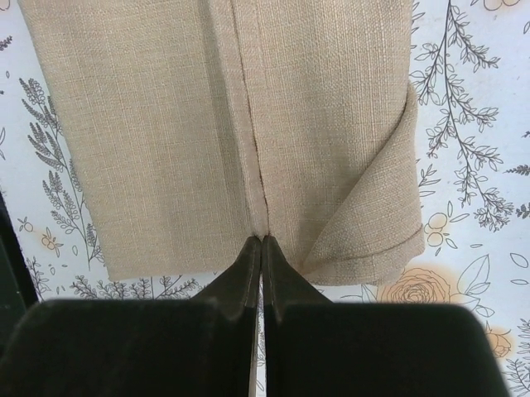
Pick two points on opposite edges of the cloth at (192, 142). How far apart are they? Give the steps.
Physical size ≈ 16.2 cm
Edges: (68, 142), (413, 142)
Size in pixels = 413 - 68 = 345 px
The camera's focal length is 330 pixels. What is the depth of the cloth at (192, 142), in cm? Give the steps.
Depth = focal length × physical size / size in pixels = 330 × 16.2 / 345 = 15.5 cm
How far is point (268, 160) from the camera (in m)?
0.15
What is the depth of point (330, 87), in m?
0.13
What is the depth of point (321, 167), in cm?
14.6
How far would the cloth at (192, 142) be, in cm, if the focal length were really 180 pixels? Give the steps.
Depth = focal length × physical size / size in pixels = 180 × 16.2 / 345 = 8.5 cm
